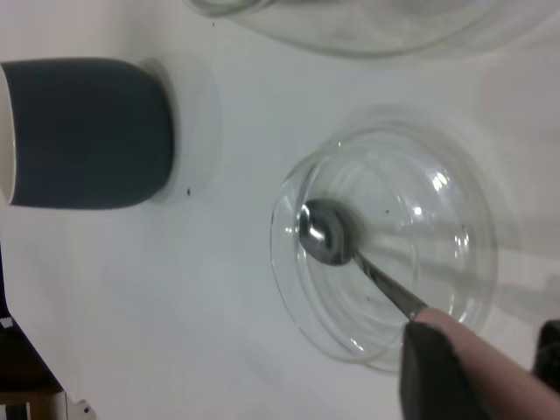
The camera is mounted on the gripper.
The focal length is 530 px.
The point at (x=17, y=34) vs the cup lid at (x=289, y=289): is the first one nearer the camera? no
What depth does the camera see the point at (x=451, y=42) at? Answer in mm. 167 millimetres
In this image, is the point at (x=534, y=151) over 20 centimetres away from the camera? no
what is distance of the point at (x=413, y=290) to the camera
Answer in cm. 18.8 centimetres
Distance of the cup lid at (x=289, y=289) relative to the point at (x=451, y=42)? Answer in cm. 12.8 centimetres
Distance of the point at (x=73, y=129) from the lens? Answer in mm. 283 millimetres
